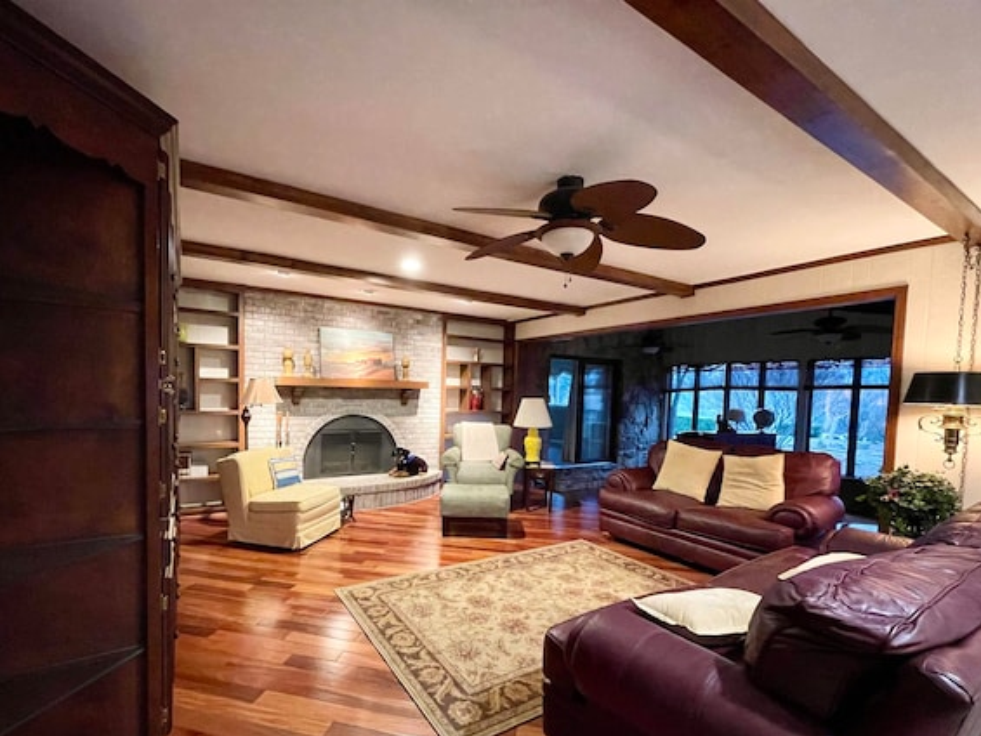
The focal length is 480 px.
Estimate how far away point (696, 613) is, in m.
1.47
